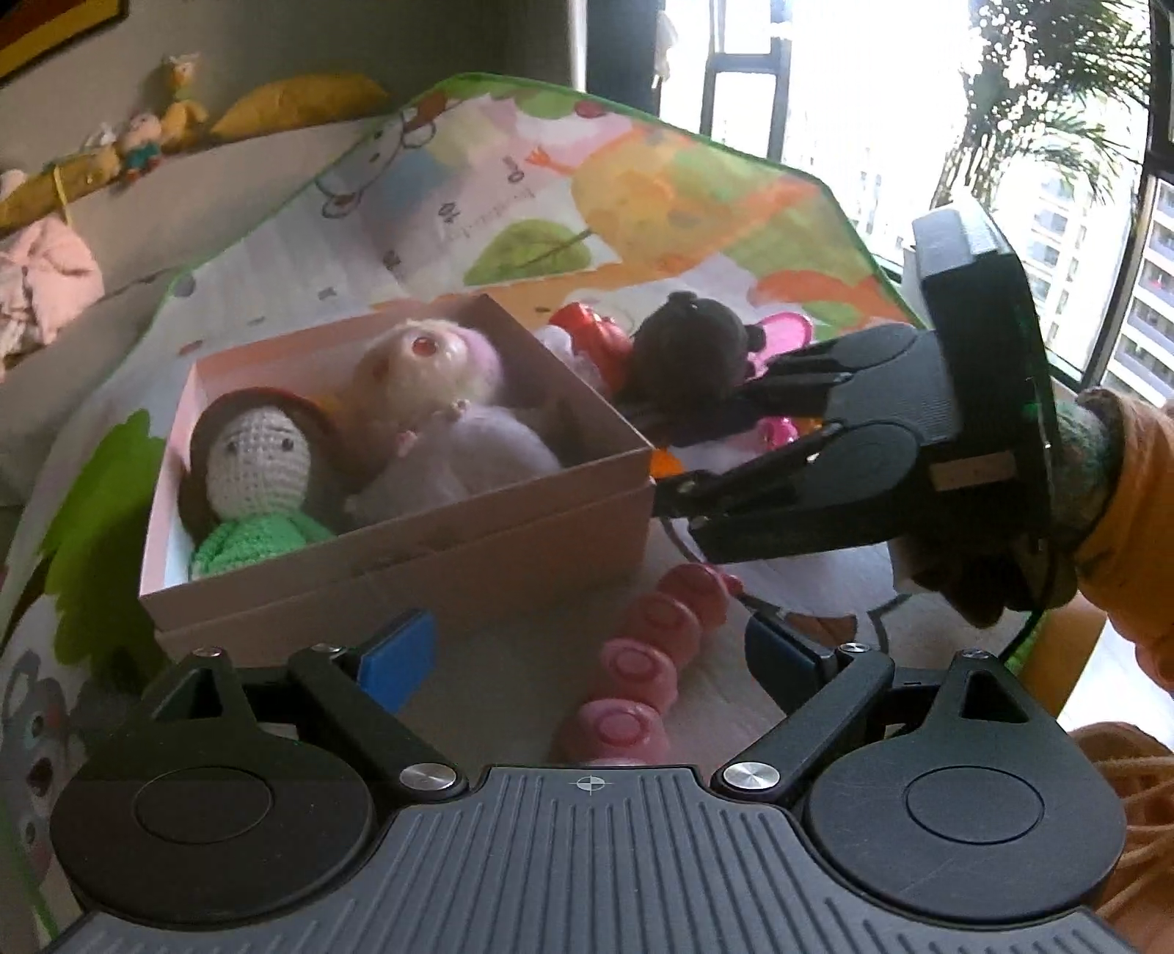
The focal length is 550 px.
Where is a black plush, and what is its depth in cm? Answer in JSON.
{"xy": [690, 349], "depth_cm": 29.7}
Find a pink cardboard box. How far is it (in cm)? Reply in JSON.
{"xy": [507, 551], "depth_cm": 19.6}
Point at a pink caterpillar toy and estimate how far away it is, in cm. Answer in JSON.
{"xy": [617, 726], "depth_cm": 16.0}
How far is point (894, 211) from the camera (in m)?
2.16
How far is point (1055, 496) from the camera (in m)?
0.13
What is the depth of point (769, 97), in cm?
235.1
